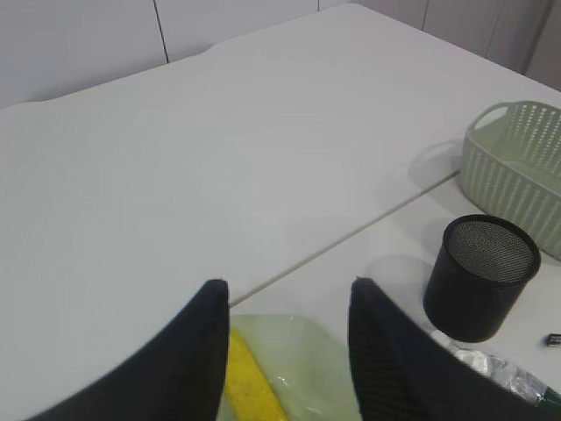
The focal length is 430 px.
Operator: gap between jaw tips and the plate located at [316, 350]? In centimetres, please. A rough figure will do.
Robot: 29cm
